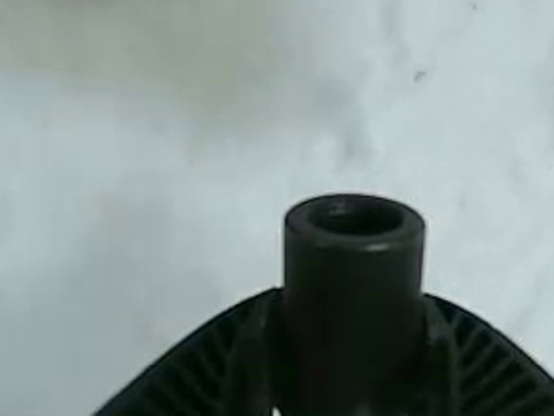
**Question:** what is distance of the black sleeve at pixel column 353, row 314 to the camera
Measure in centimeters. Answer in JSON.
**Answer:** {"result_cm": 11.3}

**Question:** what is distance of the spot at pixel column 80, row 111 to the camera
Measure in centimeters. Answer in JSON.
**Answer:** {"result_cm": 16.3}

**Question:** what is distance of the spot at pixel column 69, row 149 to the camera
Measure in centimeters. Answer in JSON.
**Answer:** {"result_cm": 16.6}

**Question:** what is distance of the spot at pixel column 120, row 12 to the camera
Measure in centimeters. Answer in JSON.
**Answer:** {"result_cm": 15.7}

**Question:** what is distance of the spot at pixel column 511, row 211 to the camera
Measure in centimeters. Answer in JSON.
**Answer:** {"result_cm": 16.4}

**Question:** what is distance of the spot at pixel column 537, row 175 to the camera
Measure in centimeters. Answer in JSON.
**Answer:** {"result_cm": 16.1}

